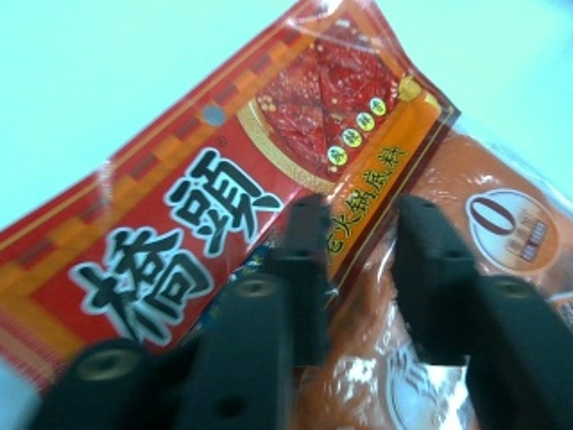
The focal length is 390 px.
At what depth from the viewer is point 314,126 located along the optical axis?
15.4 cm

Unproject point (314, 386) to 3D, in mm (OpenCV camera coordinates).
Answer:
(8, 48, 109)

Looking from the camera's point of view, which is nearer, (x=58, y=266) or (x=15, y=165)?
(x=58, y=266)

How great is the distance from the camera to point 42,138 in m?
0.150

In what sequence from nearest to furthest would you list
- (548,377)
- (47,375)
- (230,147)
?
(548,377), (47,375), (230,147)

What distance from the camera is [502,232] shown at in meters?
0.135

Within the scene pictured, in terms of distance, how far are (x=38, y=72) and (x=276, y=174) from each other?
10.3cm

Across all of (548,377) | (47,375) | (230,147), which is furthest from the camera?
(230,147)

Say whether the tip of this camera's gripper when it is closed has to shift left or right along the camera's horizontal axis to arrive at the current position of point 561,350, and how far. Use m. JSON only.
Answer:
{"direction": "right", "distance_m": 0.019}

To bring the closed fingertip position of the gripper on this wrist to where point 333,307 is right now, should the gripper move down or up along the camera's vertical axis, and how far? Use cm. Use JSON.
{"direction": "down", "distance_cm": 2.2}

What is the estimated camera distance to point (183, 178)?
0.445 ft

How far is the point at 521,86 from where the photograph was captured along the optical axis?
0.679ft

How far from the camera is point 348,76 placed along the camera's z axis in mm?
167

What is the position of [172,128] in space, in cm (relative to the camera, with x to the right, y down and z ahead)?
(-3.9, -3.0, 14.1)

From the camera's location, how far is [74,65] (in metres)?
0.166

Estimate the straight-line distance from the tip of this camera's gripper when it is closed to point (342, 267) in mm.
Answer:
21

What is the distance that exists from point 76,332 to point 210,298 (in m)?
0.037

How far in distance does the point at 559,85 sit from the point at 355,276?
0.190 metres

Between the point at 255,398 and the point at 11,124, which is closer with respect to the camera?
the point at 255,398

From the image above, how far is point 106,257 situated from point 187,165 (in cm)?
3.9

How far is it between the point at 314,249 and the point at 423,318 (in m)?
0.028

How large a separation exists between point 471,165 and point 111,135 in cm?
14.1

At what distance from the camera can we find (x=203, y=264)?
5.04 inches

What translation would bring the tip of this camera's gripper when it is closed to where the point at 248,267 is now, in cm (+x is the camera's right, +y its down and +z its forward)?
(-3.3, 1.0, 1.9)

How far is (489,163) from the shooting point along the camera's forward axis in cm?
14.9

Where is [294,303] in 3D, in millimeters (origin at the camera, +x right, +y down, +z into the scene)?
(2, 18, 81)

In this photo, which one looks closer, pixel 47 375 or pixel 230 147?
pixel 47 375
